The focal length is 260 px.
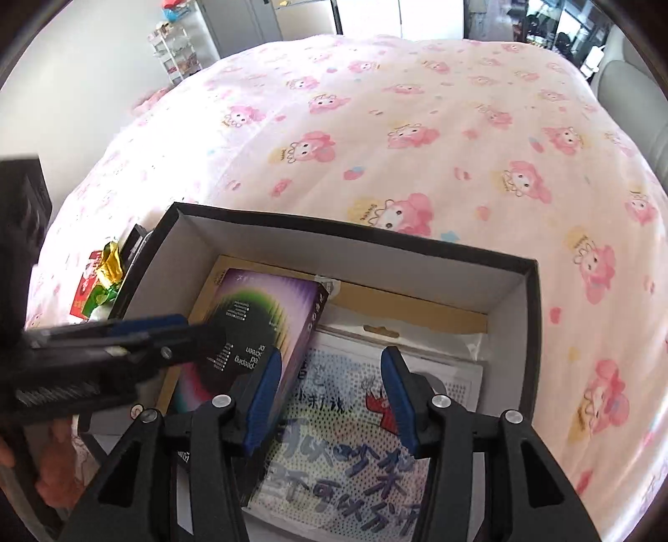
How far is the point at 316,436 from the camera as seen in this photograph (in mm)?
161

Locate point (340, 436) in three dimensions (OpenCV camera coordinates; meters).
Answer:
(0.007, 0.107, 0.159)

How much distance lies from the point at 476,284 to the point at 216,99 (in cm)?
62.6

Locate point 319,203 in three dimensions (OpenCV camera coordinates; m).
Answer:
(-0.013, -0.096, 0.292)

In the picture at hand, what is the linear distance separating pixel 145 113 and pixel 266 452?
1287 mm

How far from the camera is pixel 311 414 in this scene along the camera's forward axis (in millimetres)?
169

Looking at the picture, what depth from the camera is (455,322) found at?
0.650 ft

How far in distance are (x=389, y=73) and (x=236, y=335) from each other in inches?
25.50

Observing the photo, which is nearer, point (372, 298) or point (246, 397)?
point (246, 397)

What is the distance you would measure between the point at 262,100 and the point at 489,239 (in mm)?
507

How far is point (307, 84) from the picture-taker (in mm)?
465

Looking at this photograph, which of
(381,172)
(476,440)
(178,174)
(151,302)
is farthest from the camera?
(178,174)

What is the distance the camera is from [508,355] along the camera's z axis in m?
0.137

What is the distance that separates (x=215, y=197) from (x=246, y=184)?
51 mm

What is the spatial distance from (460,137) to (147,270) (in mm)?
433

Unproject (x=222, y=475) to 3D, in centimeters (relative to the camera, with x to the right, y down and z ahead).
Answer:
(-2.6, 4.7, 4.6)

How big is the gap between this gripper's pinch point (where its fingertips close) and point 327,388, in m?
0.060

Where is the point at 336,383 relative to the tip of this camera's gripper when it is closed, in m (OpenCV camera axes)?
(0.003, 0.035, 0.047)

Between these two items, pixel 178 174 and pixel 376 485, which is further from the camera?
pixel 178 174

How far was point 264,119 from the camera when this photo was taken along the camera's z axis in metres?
0.404

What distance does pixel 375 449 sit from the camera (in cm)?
15.0

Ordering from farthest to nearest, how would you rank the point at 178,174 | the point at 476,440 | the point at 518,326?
the point at 178,174 > the point at 518,326 > the point at 476,440

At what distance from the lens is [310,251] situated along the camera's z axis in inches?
7.70

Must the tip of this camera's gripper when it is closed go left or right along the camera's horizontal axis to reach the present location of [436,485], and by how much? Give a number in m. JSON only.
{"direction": "right", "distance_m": 0.025}

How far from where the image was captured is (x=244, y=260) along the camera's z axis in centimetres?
25.6

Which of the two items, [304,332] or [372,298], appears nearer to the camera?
[304,332]

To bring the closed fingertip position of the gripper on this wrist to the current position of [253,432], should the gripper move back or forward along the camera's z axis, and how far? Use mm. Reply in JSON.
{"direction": "back", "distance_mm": 58}
